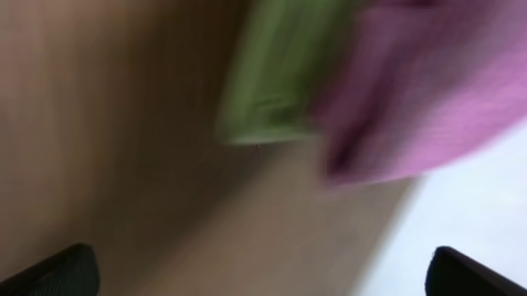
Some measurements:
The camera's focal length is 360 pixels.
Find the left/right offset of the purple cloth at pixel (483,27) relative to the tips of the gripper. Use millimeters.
Right by 82 mm
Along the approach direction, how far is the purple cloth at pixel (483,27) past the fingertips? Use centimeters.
6.3 cm
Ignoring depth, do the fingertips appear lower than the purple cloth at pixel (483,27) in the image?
Yes
